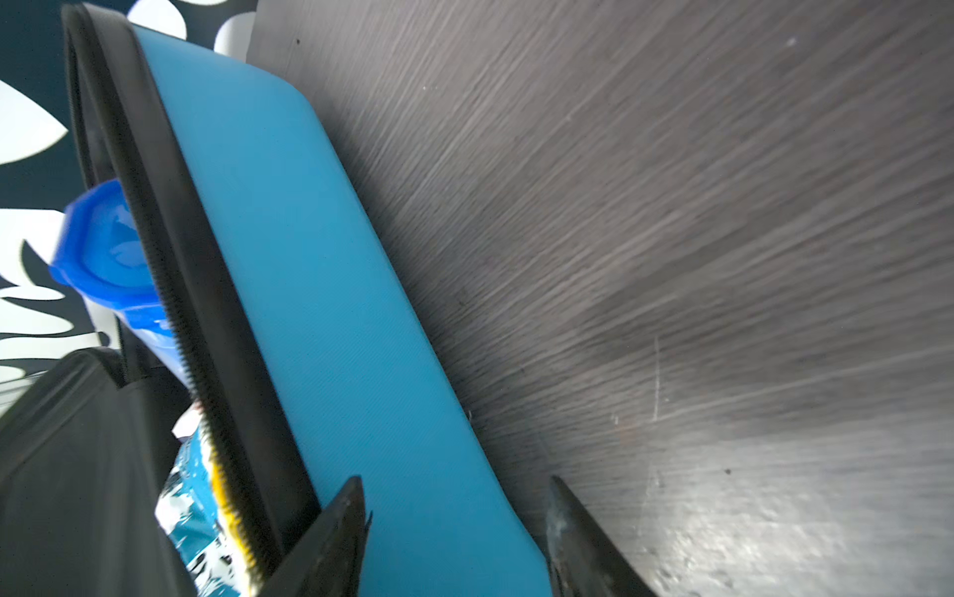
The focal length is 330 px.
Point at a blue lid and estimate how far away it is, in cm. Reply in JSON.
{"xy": [97, 259], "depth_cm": 15.0}
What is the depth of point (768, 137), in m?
0.084
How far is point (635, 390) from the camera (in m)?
0.116
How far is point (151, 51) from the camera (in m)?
0.129
